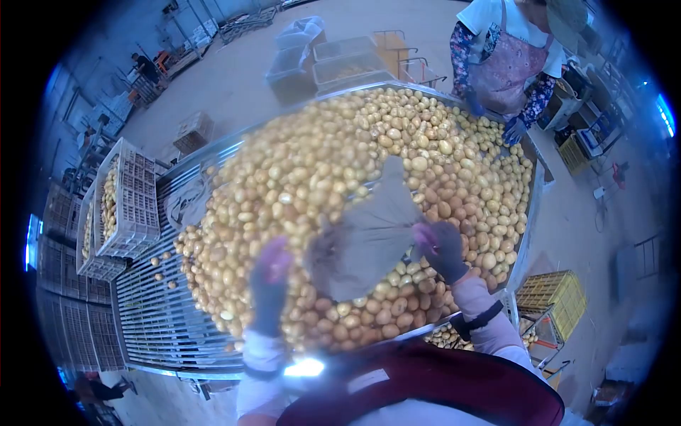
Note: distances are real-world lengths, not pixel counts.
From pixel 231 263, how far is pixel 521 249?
90.1 cm

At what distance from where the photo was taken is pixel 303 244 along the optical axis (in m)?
0.62

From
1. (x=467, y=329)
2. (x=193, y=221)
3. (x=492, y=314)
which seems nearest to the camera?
(x=492, y=314)

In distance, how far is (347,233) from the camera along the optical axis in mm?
629

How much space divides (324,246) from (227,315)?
1.322 feet

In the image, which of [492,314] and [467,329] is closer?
[492,314]

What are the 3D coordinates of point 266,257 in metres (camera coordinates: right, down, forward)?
(-0.139, 0.064, 0.328)

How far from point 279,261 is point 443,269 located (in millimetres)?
311

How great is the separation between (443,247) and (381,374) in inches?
10.31

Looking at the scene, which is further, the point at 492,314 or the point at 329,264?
the point at 329,264

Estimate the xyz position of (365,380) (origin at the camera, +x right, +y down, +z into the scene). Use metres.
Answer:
(0.019, 0.246, 0.264)

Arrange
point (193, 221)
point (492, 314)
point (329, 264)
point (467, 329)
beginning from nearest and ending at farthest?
point (492, 314) < point (467, 329) < point (329, 264) < point (193, 221)

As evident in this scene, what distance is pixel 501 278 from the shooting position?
54.2 cm

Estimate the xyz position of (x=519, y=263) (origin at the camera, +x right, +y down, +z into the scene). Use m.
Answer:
(0.521, 0.141, 0.524)

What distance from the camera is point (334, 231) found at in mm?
630

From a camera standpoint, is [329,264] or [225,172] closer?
[329,264]

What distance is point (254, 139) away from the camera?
2.747 ft

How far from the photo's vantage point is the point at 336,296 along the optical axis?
548 millimetres

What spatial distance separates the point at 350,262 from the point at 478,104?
852mm

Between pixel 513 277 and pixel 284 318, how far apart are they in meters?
0.69

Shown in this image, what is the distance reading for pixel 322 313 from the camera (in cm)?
53.3

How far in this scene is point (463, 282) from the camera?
37.6 centimetres

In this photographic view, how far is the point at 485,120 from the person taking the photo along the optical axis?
75.8 cm
